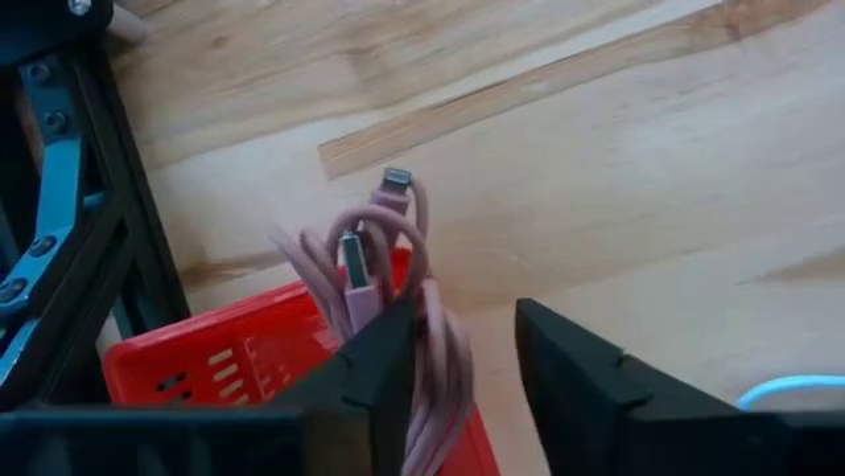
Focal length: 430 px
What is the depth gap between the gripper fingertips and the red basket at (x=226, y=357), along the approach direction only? About 2.2 inches.
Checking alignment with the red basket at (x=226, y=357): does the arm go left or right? Left, as far as I can tell.
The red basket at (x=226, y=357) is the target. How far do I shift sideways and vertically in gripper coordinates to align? Go 3.7 inches to the left and 2.0 inches down.
